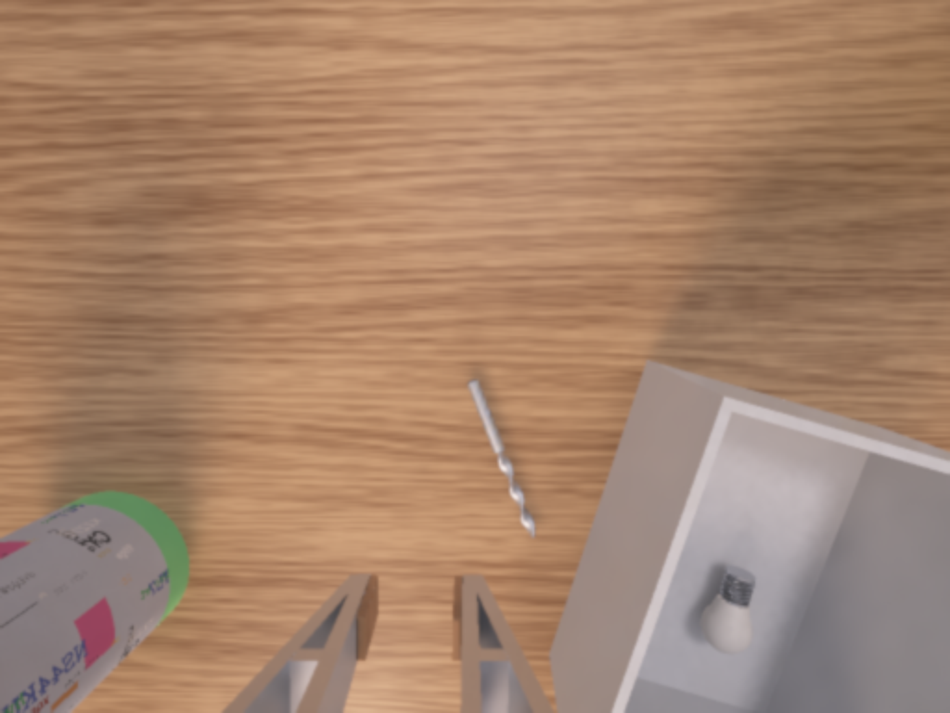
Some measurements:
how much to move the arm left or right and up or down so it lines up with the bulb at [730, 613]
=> Right: 0.118 m and down: 0.064 m
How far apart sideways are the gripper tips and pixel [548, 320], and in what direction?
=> Right: 0.045 m
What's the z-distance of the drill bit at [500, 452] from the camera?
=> Around 0.226 m
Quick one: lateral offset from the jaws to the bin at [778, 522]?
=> Right: 0.144 m
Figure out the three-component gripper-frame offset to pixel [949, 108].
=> Right: 0.198 m, up: 0.136 m and forward: 0.104 m
